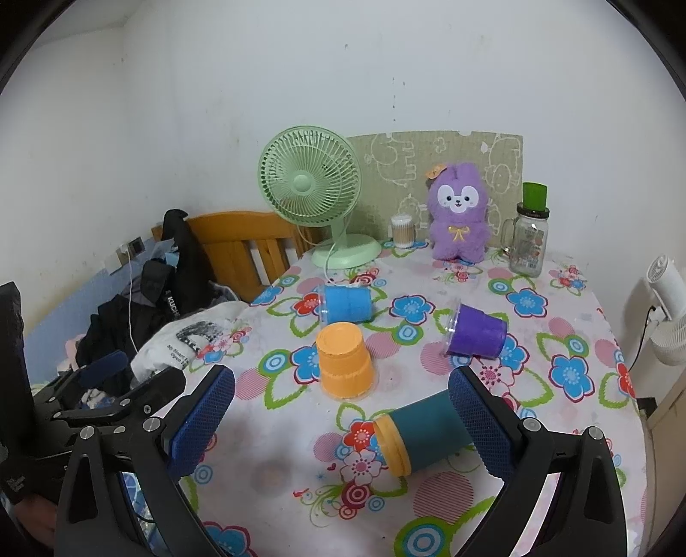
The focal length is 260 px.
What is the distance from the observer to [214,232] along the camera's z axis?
91.1 centimetres

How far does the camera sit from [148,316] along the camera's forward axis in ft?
2.66

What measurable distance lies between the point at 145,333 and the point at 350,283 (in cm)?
79.4

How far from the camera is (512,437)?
60mm

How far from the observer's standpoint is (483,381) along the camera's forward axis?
28.6 cm

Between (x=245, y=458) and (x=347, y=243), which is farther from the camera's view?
(x=347, y=243)

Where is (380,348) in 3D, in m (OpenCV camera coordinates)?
(0.056, 0.080, 0.373)

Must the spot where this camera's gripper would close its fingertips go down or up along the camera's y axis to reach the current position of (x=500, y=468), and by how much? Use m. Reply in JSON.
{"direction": "down", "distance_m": 0.020}

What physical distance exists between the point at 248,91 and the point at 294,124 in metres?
0.21

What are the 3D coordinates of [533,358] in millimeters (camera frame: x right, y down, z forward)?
(268, 91, 288)

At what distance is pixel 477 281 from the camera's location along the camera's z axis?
46.9 cm

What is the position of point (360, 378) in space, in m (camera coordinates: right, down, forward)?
(0.023, 0.097, 0.292)

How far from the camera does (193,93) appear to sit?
0.63 meters

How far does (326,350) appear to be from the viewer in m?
0.28

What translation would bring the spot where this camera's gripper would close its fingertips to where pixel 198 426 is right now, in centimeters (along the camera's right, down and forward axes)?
(-5.2, 1.1, -5.4)

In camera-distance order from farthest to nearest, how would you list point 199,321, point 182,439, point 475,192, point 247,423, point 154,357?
point 199,321 > point 154,357 > point 475,192 > point 247,423 > point 182,439

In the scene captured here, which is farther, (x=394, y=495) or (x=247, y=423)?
(x=247, y=423)

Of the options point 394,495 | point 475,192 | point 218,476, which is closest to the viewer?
point 394,495

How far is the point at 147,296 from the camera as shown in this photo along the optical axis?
87.8cm

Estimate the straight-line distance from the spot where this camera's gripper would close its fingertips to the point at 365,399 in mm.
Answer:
201

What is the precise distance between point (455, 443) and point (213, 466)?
270 mm

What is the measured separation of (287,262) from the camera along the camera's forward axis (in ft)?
2.89

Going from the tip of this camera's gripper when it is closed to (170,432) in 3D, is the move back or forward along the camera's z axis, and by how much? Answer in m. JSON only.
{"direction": "back", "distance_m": 0.067}

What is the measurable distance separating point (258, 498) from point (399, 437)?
0.17m

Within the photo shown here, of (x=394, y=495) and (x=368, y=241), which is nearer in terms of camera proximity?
(x=394, y=495)

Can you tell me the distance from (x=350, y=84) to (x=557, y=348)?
69.3 cm

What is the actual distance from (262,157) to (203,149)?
503 millimetres
